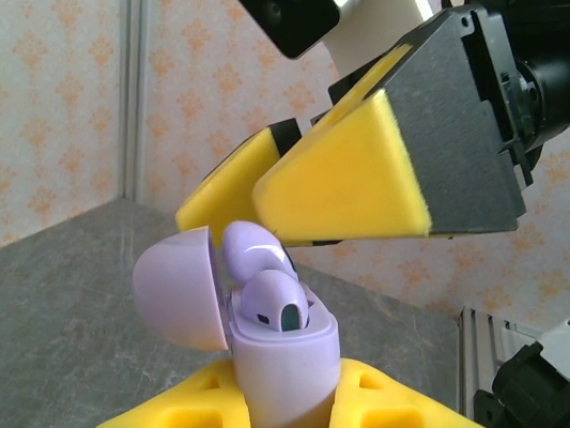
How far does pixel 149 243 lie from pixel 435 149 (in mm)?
702

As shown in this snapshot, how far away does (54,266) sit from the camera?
2.070 ft

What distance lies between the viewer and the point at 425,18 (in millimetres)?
158

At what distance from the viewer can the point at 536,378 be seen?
1.320 feet

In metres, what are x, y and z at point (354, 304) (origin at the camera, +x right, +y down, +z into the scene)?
(0.116, 0.151, 0.695)

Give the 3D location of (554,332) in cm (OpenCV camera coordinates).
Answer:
(26.7, 11.7, 40.9)

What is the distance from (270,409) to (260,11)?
0.15 m

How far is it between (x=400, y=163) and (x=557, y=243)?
2.314 feet

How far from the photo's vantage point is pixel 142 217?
0.82 meters

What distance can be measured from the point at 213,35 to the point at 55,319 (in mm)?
532

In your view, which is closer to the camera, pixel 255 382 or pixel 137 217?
pixel 255 382

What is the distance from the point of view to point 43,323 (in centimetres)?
52.4

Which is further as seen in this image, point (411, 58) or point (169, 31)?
point (169, 31)

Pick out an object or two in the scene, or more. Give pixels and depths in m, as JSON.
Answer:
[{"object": "lavender charging case", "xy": [280, 376], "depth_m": 0.069}]

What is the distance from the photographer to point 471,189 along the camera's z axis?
0.10 meters

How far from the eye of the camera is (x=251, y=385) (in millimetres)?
69

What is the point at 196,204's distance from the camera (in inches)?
6.53

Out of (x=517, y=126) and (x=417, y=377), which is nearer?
(x=517, y=126)
